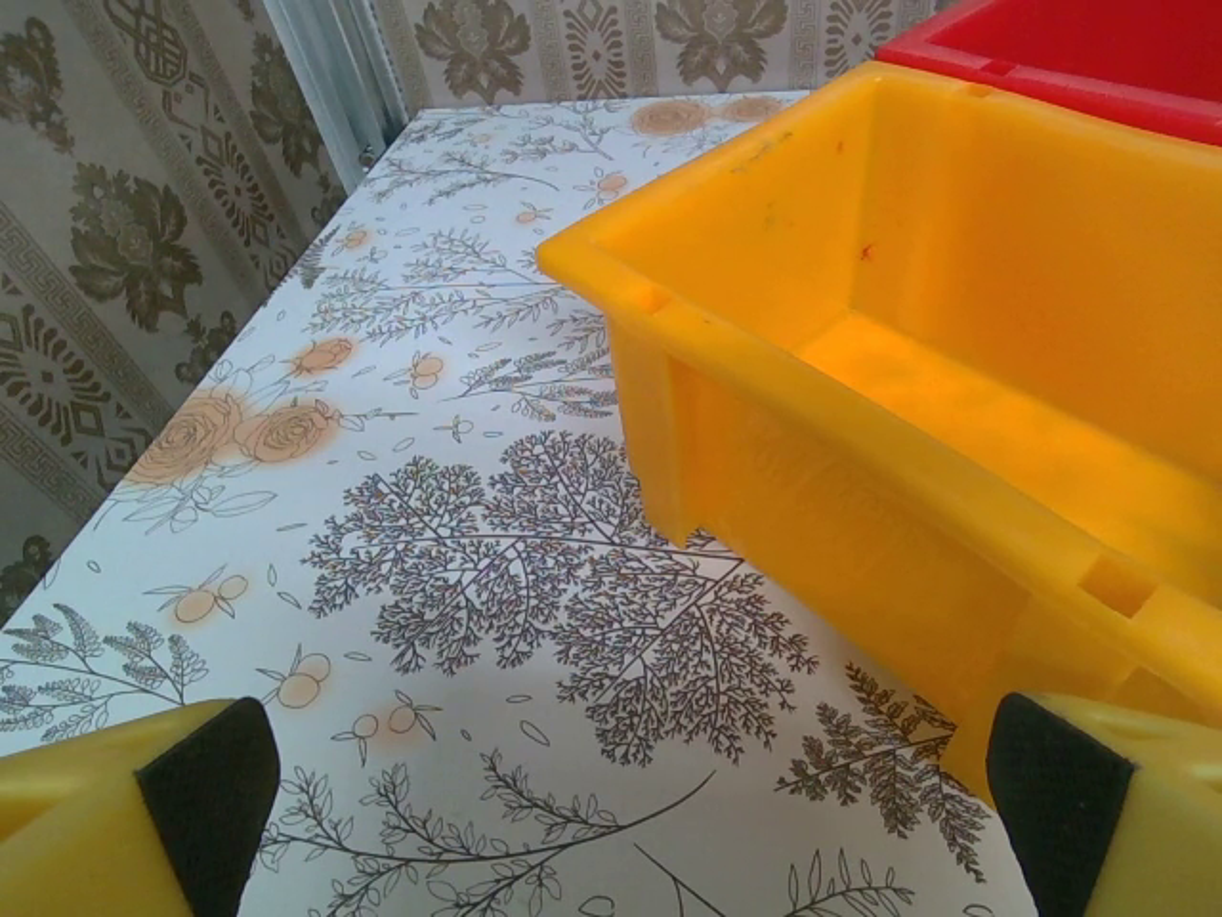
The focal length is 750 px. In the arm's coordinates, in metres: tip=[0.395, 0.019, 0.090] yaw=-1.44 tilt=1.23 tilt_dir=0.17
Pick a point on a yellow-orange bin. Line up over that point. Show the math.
Yellow-orange bin: at (913, 319)
Going straight down, the gripper lands at: (676, 892)
Error right in the image ≈ 0.085 m
Error up in the image ≈ 0.153 m
Image right, in the arm's axes = (cos(yaw), sin(yaw)) = (cos(-1.44), sin(-1.44)) = (0.130, -0.991)
Image up, in the arm's axes = (-sin(yaw), cos(yaw)) = (0.991, 0.130)
Move = error right * image right + error up * image up = 0.085 * (0.130, -0.991) + 0.153 * (0.991, 0.130) = (0.163, -0.064) m
Target = tip + move = (0.395, 0.019) + (0.163, -0.064) = (0.558, -0.045) m
Distance to move = sqrt(0.163^2 + (-0.064)^2) = 0.175 m
Lined up to begin with (within 0.02 m)? 0.175 >= 0.02, so no
